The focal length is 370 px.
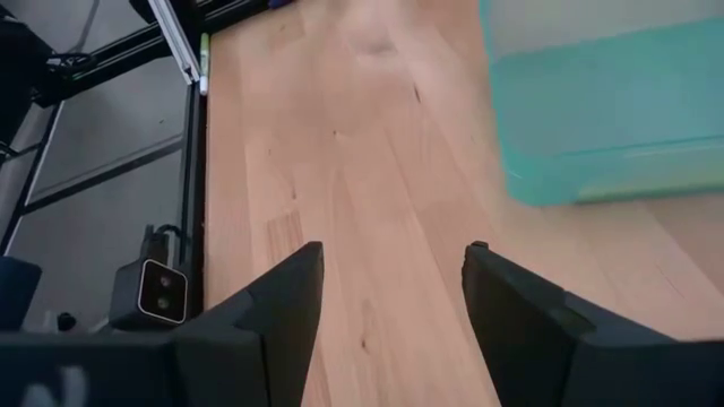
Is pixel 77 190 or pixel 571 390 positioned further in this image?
pixel 77 190

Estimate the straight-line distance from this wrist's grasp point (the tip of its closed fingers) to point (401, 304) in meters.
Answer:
0.15

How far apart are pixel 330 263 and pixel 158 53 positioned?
46.4cm

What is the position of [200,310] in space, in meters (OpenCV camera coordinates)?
(-0.133, 0.090, 0.302)

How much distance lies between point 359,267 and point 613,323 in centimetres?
22.2

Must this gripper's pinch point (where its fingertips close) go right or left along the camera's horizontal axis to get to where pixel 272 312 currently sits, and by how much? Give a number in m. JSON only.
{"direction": "left", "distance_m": 0.026}

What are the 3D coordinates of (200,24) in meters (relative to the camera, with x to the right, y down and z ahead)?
(-0.238, -0.263, 0.541)

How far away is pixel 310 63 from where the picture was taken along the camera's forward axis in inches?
17.08

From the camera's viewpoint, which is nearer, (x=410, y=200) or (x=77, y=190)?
(x=410, y=200)

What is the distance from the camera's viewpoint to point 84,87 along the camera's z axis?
1.854 feet

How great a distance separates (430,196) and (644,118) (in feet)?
0.56

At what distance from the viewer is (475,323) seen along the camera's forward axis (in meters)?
0.10

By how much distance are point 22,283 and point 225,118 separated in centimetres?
88.2

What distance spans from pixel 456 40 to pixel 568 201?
21.7cm

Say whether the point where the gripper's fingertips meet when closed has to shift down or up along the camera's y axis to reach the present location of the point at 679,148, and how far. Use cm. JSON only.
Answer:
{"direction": "up", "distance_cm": 4.7}

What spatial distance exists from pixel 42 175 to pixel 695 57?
8.716 feet

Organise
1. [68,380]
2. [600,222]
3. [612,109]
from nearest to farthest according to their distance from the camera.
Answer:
[68,380] → [600,222] → [612,109]

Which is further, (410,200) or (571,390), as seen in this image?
(410,200)

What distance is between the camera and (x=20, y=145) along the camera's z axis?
7.484 ft

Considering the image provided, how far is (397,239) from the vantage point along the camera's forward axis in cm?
28.0

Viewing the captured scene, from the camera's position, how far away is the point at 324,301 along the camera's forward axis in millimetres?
272

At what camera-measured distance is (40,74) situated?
1.795 feet

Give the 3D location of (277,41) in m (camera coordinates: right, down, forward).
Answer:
(-0.111, -0.213, 0.485)

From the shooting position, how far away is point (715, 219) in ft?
0.73

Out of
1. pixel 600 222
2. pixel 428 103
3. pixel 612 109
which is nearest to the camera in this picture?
pixel 600 222

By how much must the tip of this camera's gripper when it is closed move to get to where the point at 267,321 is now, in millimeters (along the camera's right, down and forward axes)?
(-26, 2, -48)

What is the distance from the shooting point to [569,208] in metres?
0.25
